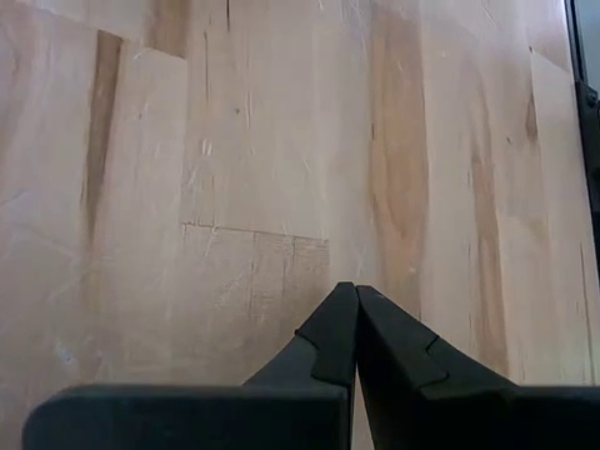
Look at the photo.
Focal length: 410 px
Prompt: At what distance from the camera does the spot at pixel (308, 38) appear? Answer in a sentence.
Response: From the lens, the spot at pixel (308, 38) is about 12.5 cm away.

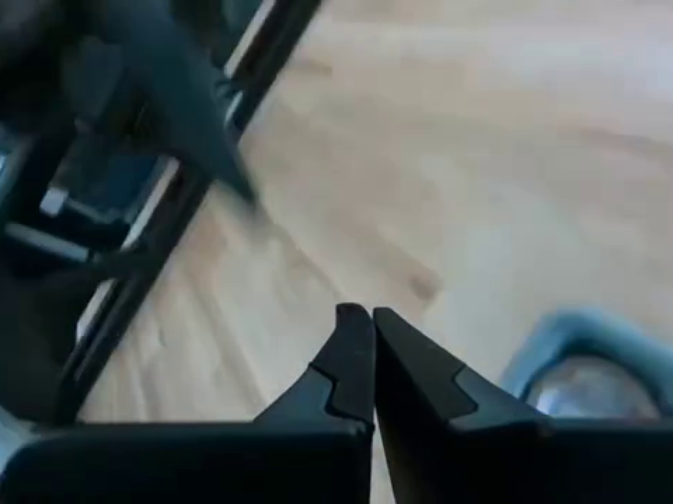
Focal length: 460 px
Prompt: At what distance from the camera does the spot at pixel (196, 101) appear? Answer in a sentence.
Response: From the lens, the spot at pixel (196, 101) is about 9.0 cm away.

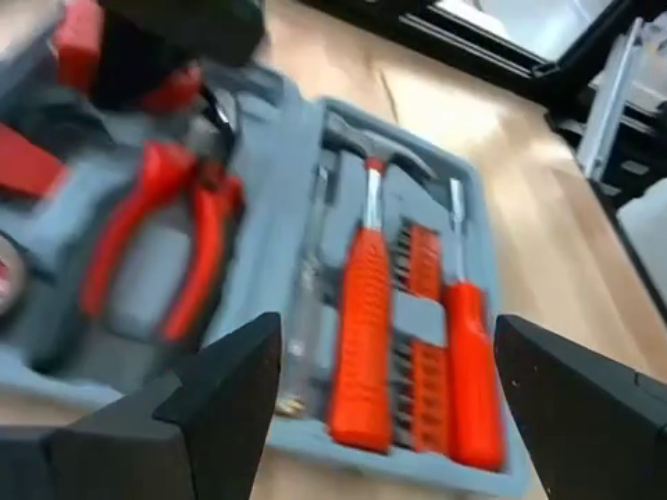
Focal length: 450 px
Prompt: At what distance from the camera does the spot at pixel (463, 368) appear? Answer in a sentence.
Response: From the lens, the spot at pixel (463, 368) is about 20.1 cm away.

